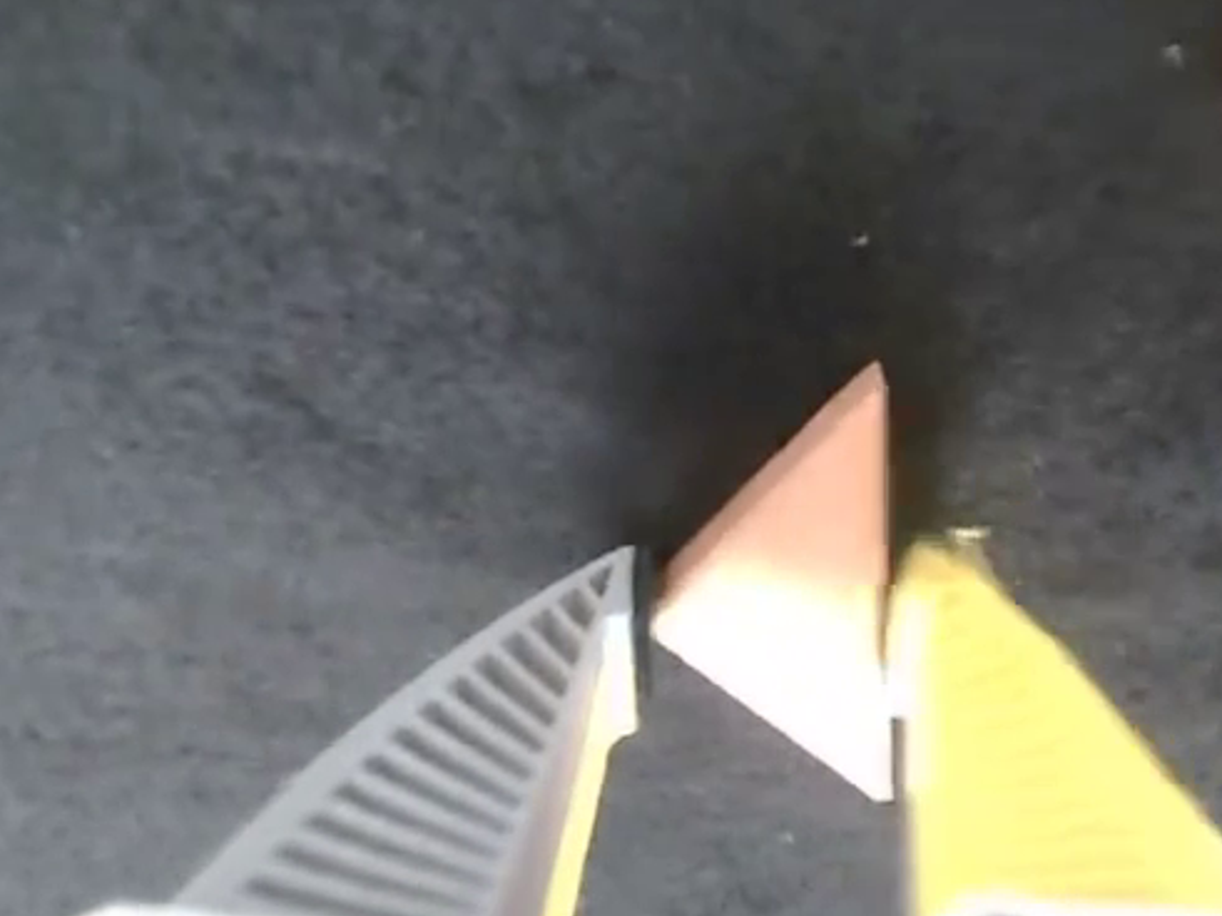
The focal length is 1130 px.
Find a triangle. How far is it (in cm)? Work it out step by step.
Location: (800, 578)
Edge pixels: (662, 586), (886, 582)
Size in the image = √((886 − 662)² + (586 − 582)²) = 224 px
True size ≈ 2.3 cm
Distance = focal length × true size / size in the image = 1130 × 2.3 / 224 = 11.6 cm
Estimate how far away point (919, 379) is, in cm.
10.6
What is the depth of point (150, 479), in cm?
11.3
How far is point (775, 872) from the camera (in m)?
0.13
